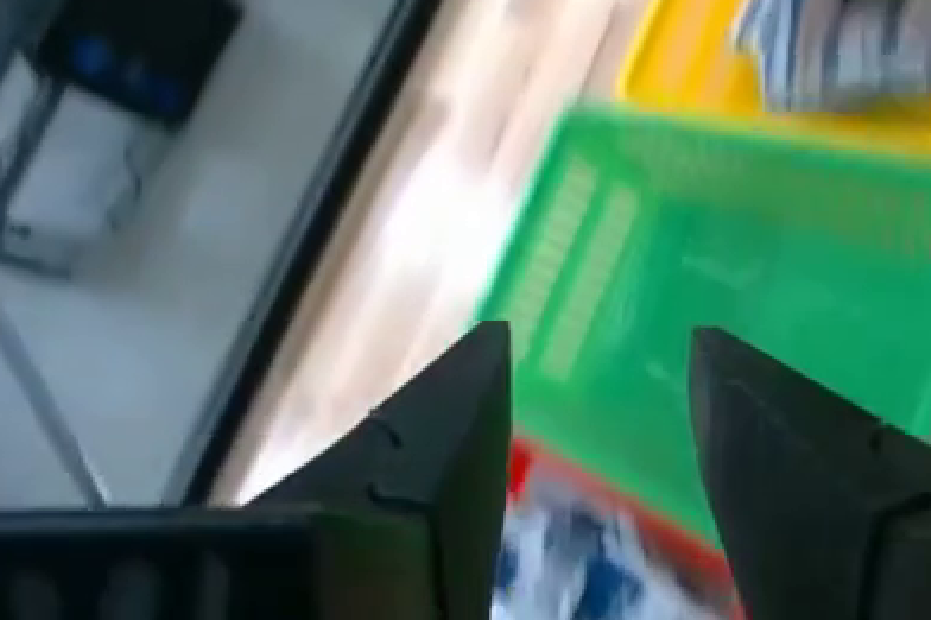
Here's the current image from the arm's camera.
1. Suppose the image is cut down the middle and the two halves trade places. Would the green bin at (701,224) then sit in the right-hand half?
No.
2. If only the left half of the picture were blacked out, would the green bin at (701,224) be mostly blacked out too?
No.
